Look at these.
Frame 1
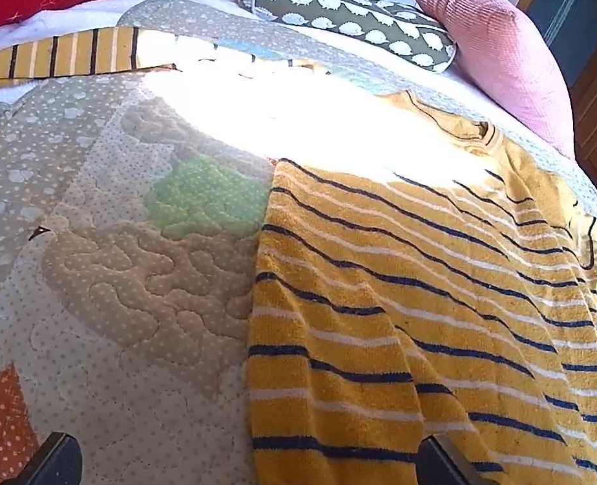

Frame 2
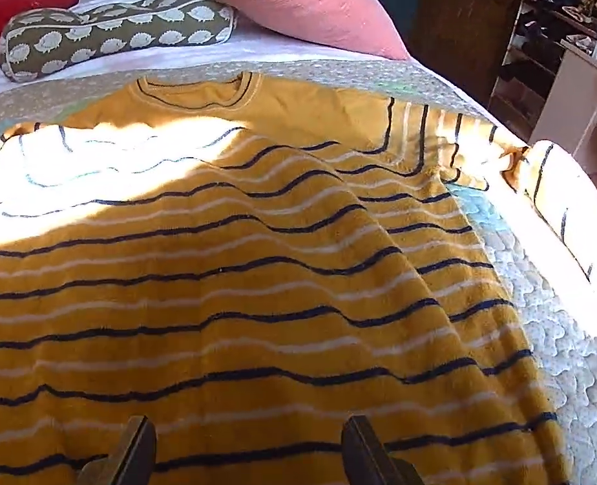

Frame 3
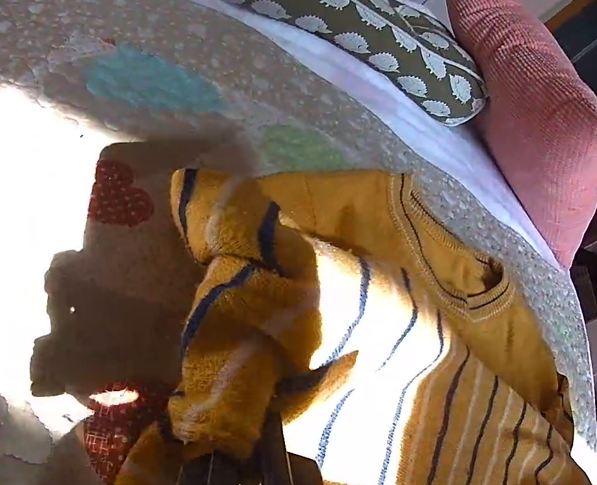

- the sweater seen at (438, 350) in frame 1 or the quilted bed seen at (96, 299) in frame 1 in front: The quilted bed
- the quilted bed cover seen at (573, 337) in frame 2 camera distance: 26.4 cm
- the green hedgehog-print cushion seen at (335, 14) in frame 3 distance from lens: 38.6 cm
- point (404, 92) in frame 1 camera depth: 47.4 cm
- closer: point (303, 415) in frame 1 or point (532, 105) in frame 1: Point (303, 415) in frame 1
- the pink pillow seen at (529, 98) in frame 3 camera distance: 39.1 cm
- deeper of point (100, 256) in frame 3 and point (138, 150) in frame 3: Point (138, 150) in frame 3
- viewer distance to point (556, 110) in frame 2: 139.9 cm
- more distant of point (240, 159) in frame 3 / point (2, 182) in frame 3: Point (240, 159) in frame 3
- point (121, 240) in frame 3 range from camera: 17.3 cm
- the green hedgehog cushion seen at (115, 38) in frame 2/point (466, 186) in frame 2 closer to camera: Point (466, 186) in frame 2
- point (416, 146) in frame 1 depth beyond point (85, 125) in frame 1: 9.0 cm
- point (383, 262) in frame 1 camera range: 25.5 cm
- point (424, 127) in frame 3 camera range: 47.1 cm
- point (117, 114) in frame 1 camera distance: 30.0 cm
